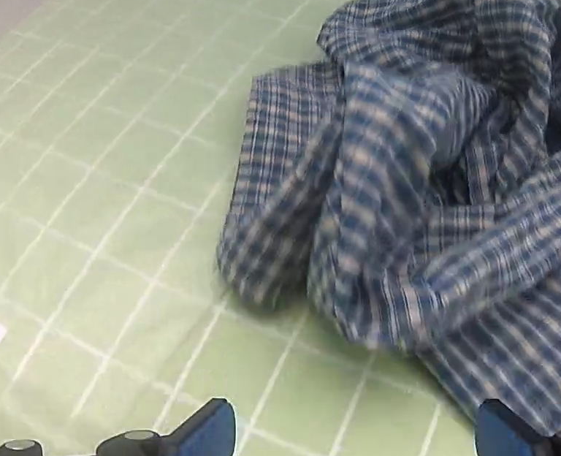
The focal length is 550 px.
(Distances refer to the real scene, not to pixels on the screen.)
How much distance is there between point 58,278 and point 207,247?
81 millimetres

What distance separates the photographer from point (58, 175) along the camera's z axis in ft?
1.007

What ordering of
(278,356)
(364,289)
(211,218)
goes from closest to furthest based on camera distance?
(364,289), (278,356), (211,218)

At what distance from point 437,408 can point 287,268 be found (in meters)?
0.096

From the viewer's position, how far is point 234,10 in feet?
1.327

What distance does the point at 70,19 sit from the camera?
40.2cm

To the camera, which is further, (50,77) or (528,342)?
(50,77)

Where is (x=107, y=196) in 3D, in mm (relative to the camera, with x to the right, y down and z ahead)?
(-99, -19, 298)

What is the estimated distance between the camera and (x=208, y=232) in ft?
0.936

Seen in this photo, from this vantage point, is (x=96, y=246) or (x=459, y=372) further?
(x=96, y=246)

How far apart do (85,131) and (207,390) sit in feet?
0.610

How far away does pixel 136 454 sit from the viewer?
90mm

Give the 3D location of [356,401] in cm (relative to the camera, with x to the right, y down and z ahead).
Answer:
(3.4, 7.8, 23.6)

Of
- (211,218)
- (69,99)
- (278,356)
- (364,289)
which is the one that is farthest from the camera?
(69,99)

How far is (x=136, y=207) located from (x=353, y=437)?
166 mm

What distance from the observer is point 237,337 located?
0.826 feet

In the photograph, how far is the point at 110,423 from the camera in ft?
0.742

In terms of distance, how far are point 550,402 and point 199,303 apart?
0.173 m

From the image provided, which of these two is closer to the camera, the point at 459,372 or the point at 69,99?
the point at 459,372

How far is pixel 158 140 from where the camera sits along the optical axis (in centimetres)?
32.2

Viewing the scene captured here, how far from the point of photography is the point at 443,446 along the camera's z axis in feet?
0.737

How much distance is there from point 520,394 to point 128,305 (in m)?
0.191

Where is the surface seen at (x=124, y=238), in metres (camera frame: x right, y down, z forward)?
(-0.083, 0.005, 0.282)
